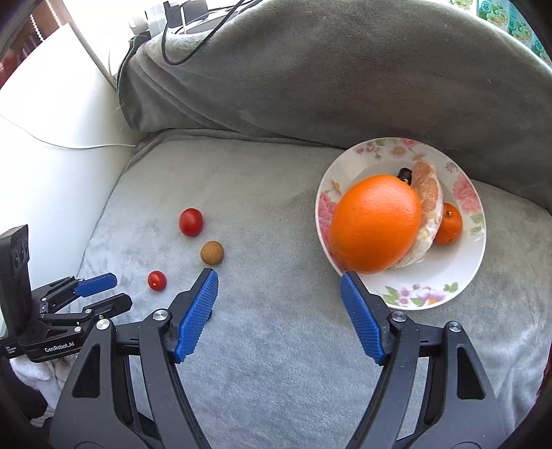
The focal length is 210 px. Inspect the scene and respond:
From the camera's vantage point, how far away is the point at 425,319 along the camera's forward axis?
141mm

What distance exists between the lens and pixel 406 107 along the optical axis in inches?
6.31

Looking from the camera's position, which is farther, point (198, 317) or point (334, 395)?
point (334, 395)

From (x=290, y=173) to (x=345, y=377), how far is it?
8.84 inches

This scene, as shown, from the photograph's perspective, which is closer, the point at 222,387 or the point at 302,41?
the point at 302,41

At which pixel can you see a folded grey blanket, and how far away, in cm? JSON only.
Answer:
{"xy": [345, 76], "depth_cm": 15.1}

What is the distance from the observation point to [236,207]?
249mm

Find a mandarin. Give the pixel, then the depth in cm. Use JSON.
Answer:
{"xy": [449, 225], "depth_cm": 14.0}

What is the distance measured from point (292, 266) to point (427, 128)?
0.204 meters

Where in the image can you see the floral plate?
(459, 269)

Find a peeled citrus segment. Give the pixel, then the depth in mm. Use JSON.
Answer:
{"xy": [428, 193], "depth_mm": 139}

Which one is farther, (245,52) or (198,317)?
(245,52)

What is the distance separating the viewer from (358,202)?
13.1cm

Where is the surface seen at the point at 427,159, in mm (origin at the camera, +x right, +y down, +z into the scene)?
(165, -64, 185)

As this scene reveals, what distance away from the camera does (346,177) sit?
20.6 centimetres

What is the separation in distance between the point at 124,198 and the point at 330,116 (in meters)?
0.378

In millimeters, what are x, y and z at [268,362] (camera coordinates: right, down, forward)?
(-8, 130, 161)

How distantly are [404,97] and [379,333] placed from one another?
19.7cm

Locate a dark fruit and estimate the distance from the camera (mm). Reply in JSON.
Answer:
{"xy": [404, 174], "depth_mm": 187}

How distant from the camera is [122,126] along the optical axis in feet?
1.117

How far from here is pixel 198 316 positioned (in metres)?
0.082

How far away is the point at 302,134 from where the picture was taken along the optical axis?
25.3 centimetres
